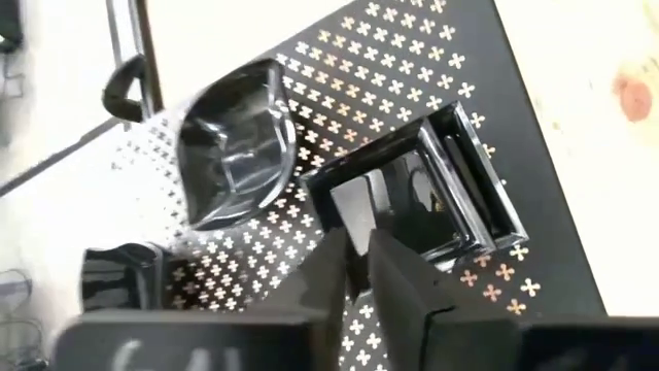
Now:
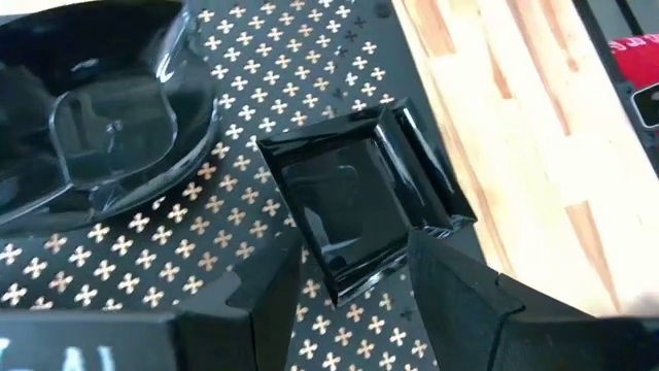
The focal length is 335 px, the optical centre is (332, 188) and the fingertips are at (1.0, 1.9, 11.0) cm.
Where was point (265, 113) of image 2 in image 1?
[349, 126]
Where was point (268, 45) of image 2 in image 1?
[348, 60]
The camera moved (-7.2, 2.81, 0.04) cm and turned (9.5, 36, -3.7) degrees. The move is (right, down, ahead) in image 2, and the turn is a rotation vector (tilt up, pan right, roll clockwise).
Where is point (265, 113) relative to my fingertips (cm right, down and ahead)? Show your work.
Match in image 1: (349, 126)
Lens distortion: small
With the camera's turn undone = (349, 126) rotated by (-9.5, -36, 3.7) degrees = (118, 172)
Disparity in x = 118 - 265 = -147 px
Pixels from centre = 118 - 332 = -214 px
Depth = (focal length * move right - pixels from centre * move ahead) / disparity = (335 * (-7.2) - (-214) * 0.04) / (-147) = (-2412 - (-8.56)) / (-147) = -2403.44 / (-147) = 16.3 cm
Right of the camera = (x - centre x) * depth / focal length = (265 - 332) * 16.3 / 335 = -3.3 cm
Down from the camera = (y - centre y) * depth / focal length = (113 - 188) * 16.3 / 335 = -3.6 cm
From the fingertips = (right, down, depth) - fingertips = (-3.3, -3.6, 16.3) - (1.0, 1.9, 11.0) = (-4.3, -5.5, 5.3) cm
Between the fingers? no
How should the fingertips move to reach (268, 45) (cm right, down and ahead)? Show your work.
Match in image 1: (348, 60)
Lens distortion: small
With the camera's turn undone = (348, 60) rotated by (-9.5, -36, 3.7) degrees = (126, 99)
Disparity in x = 126 - 268 = -142 px
Pixels from centre = 126 - 332 = -206 px
Depth = (focal length * move right - pixels from centre * move ahead) / disparity = (335 * (-7.2) - (-206) * 0.04) / (-142) = (-2412 - (-8.24)) / (-142) = -2403.76 / (-142) = 16.9 cm
Right of the camera = (x - centre x) * depth / focal length = (268 - 332) * 16.9 / 335 = -3.2 cm
Down from the camera = (y - centre y) * depth / focal length = (45 - 188) * 16.9 / 335 = -7.2 cm
From the fingertips = (right, down, depth) - fingertips = (-3.2, -7.2, 16.9) - (1.0, 1.9, 11.0) = (-4.2, -9.1, 5.9) cm
Between the fingers? no
